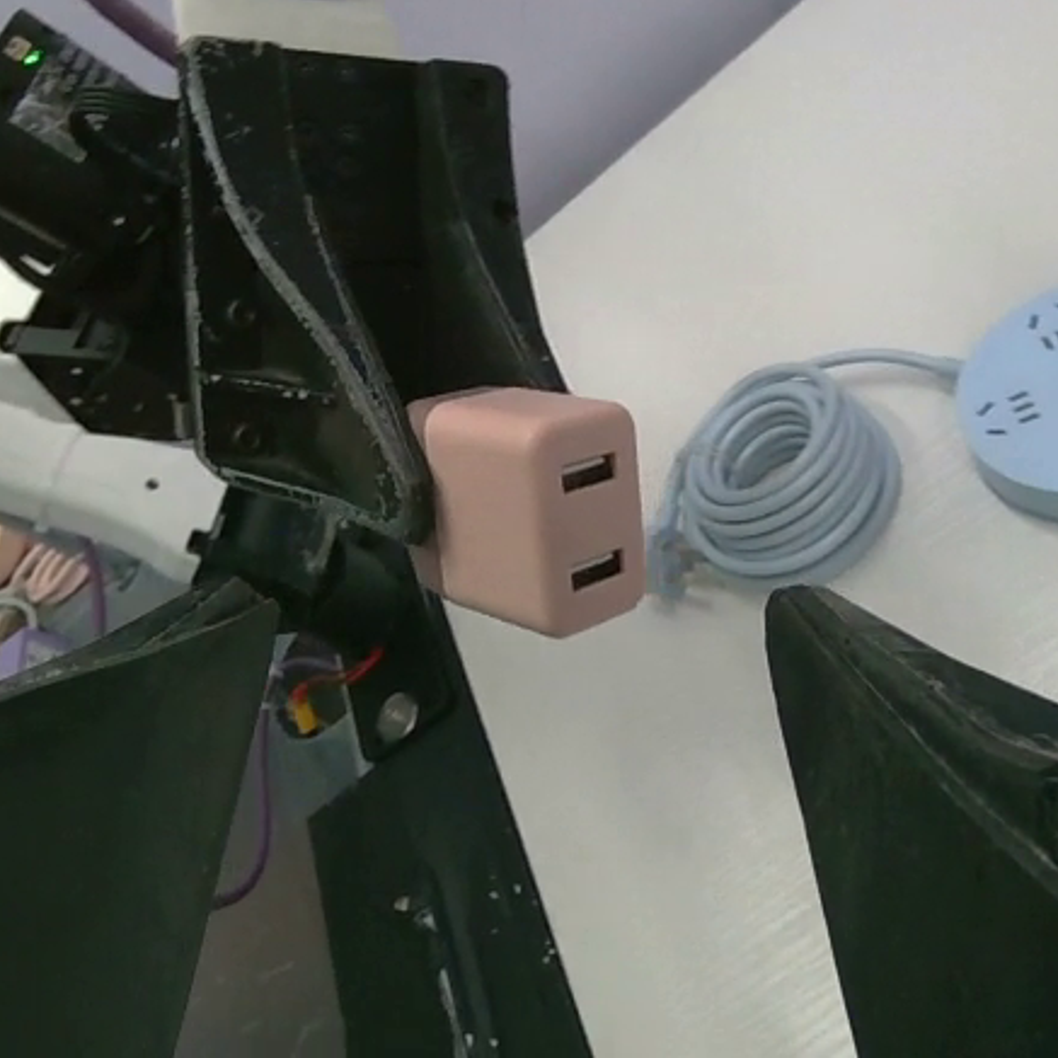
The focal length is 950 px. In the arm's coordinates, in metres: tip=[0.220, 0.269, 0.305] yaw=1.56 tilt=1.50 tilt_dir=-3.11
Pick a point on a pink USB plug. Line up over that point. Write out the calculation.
Pink USB plug: at (536, 548)
Going straight down, the gripper lands at: (569, 623)
Error right in the image ≈ 0.000 m
Error up in the image ≈ 0.009 m
Image right, in the arm's axes = (cos(yaw), sin(yaw)) = (cos(1.56), sin(1.56)) = (0.011, 1.000)
Image up, in the arm's axes = (-sin(yaw), cos(yaw)) = (-1.000, 0.011)
Move = error right × image right + error up × image up = 0.000 × (0.011, 1.000) + 0.009 × (-1.000, 0.011) = (-0.009, 0.000) m
New position = tip + move = (0.220, 0.269) + (-0.009, 0.000) = (0.211, 0.269) m
Length of the move = √((-0.009)² + 0.000²) = 0.009 m
Lined up before the move (within 0.02 m)? 0.009 < 0.02, so yes
